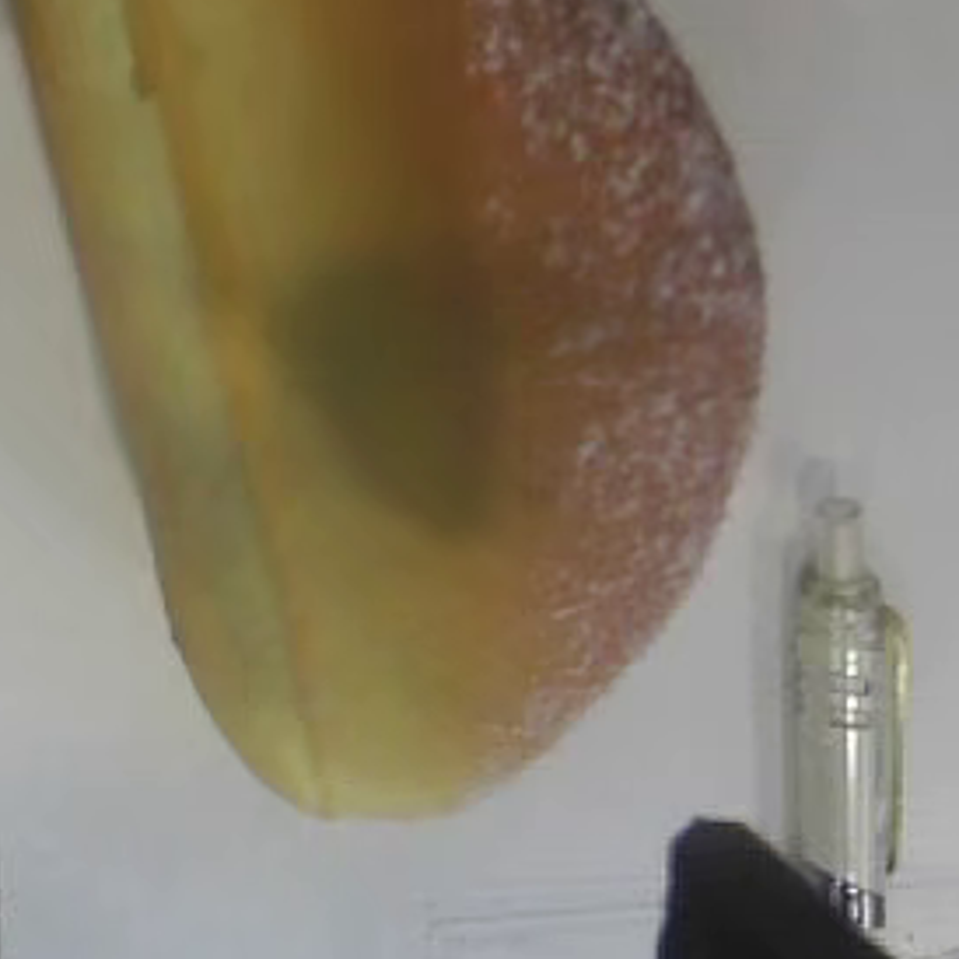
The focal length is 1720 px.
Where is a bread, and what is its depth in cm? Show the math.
Pixel: (393, 169)
Endpoints: (94, 304), (721, 145)
Size in the image = √((721 - 94)² + (304 - 145)²) = 647 px
Real size ≈ 5.7 cm
Depth = focal length · real size / size in the image = 1720 · 5.7 / 647 = 15.2 cm
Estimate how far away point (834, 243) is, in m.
0.216
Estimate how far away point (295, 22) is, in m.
0.136
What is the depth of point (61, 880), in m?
0.219
